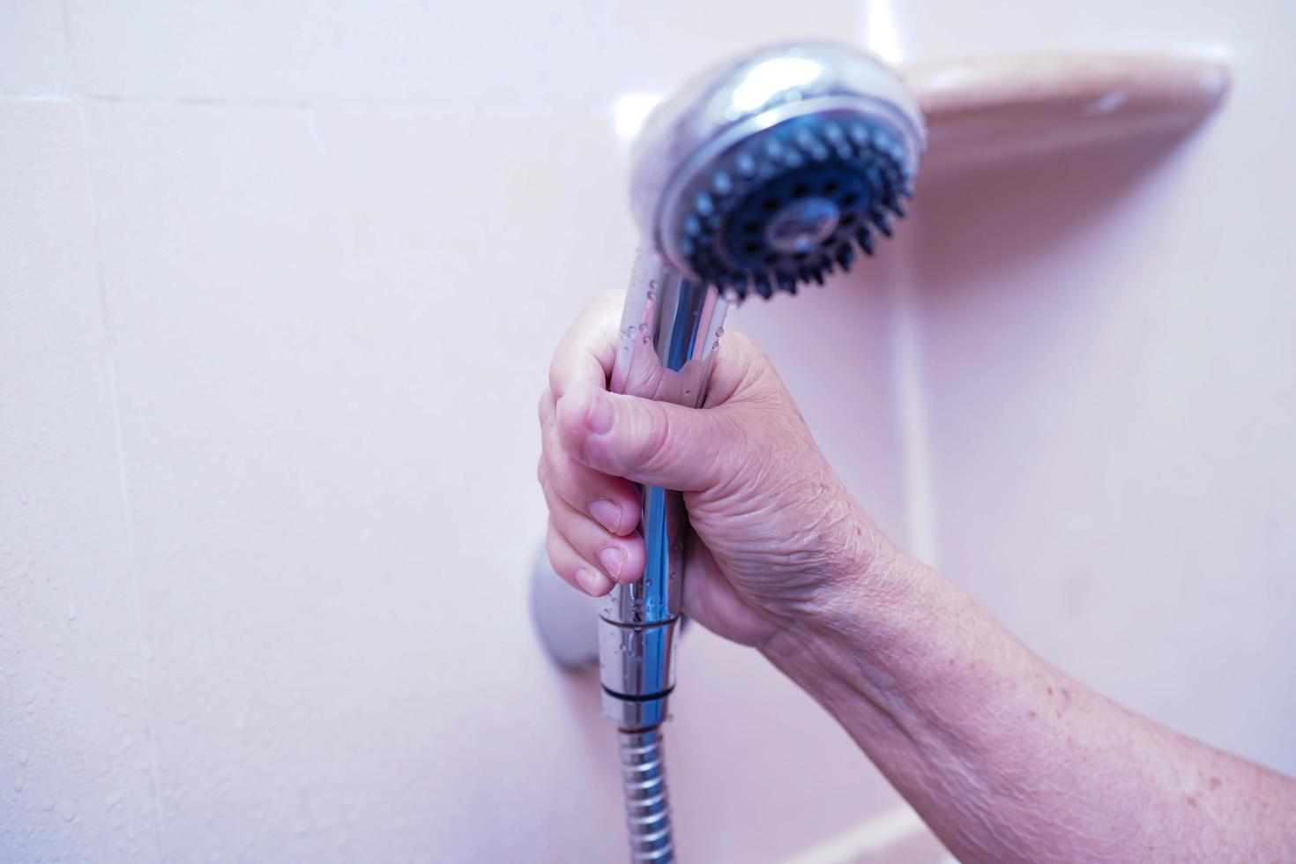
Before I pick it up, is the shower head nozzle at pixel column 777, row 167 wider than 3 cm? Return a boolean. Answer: true
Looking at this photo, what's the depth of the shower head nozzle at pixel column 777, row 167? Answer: 29.4 cm
